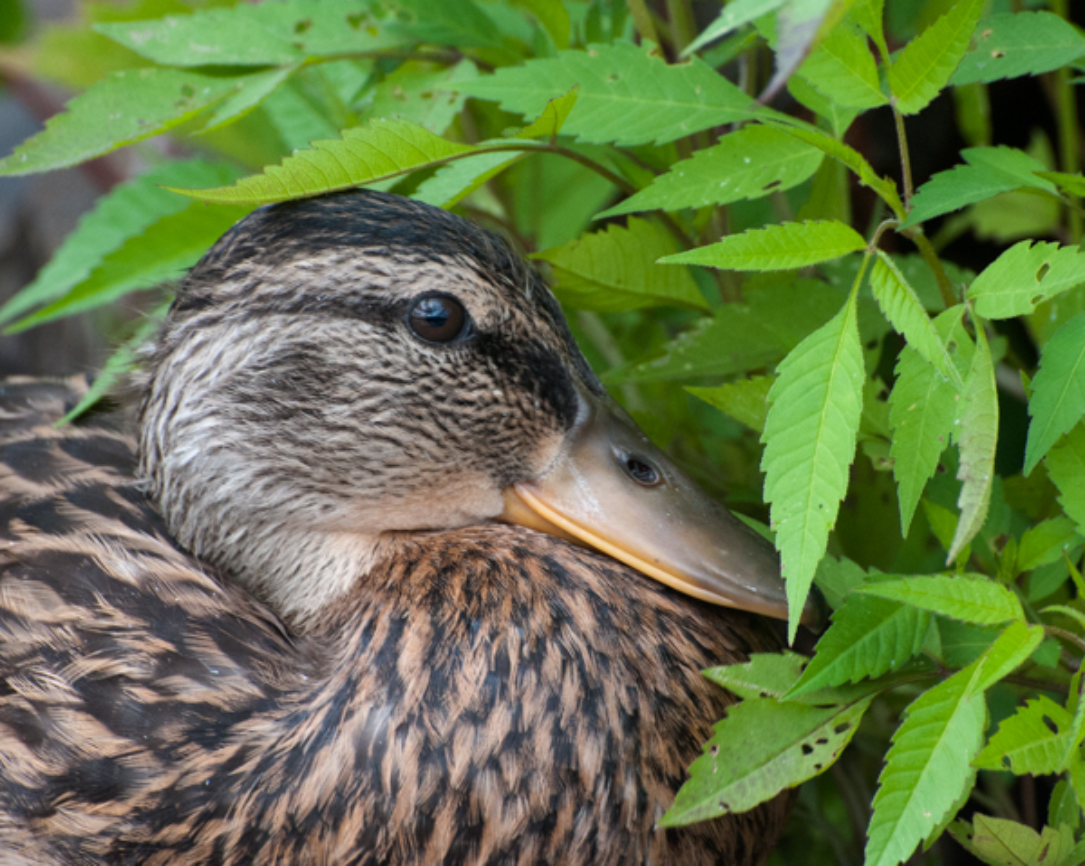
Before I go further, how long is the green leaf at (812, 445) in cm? ~5.2 cm
